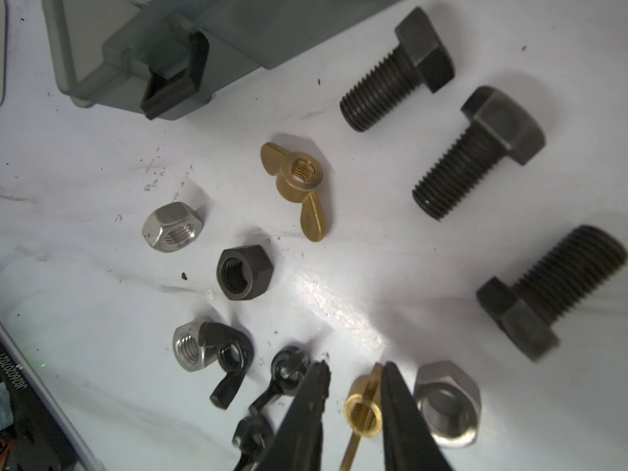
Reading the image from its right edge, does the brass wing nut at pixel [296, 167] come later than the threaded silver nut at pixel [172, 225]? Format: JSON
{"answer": "no"}

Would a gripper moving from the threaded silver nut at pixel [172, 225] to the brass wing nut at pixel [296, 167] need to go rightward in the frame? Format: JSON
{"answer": "yes"}

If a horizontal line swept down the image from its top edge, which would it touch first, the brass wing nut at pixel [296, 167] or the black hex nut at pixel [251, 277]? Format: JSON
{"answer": "the brass wing nut"}

